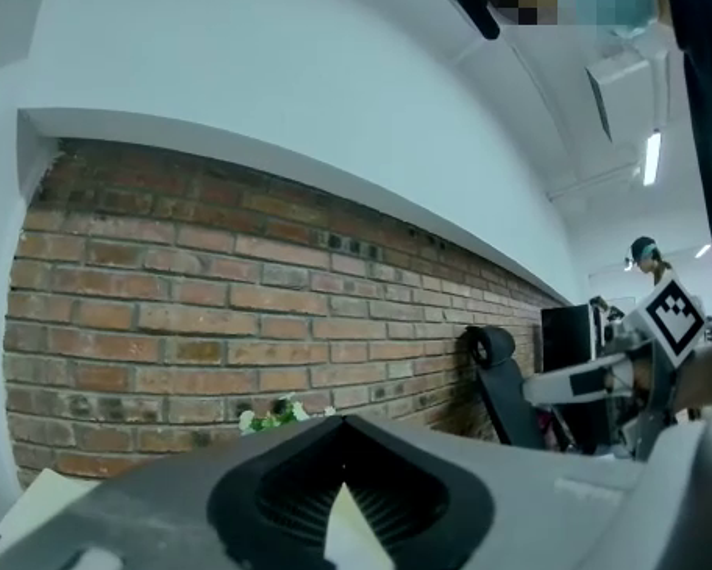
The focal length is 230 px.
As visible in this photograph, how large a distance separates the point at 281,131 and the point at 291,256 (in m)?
0.27

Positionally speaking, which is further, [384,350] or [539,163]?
[539,163]

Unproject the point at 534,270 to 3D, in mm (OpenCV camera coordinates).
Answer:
(1127, -97, 1315)

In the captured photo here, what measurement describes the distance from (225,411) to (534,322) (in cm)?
201.8

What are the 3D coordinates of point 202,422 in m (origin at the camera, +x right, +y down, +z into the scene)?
(-0.292, 0.264, 0.356)

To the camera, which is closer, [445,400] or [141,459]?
[141,459]

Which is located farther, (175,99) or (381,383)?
(381,383)

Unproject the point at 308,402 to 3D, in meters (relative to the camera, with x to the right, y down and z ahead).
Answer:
(-0.106, 0.268, 0.495)

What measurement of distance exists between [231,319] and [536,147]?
3.21 m

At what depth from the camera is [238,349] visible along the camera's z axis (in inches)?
16.96

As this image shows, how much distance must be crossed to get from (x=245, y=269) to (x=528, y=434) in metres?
1.05

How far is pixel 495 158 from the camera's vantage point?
125.4 cm

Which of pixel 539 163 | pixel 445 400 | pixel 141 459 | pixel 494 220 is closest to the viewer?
pixel 141 459

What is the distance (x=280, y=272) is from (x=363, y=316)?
0.822 feet

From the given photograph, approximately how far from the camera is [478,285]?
106.2cm

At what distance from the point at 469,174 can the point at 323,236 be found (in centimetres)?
73.2

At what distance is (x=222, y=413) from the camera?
0.38 m

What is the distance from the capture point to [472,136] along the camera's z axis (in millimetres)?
1075

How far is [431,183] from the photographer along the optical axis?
70.3 centimetres

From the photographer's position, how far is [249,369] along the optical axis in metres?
0.43

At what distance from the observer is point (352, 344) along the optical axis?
1.954 ft

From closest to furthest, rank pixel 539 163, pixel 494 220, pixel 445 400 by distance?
1. pixel 445 400
2. pixel 494 220
3. pixel 539 163

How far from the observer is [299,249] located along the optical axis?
21.90 inches
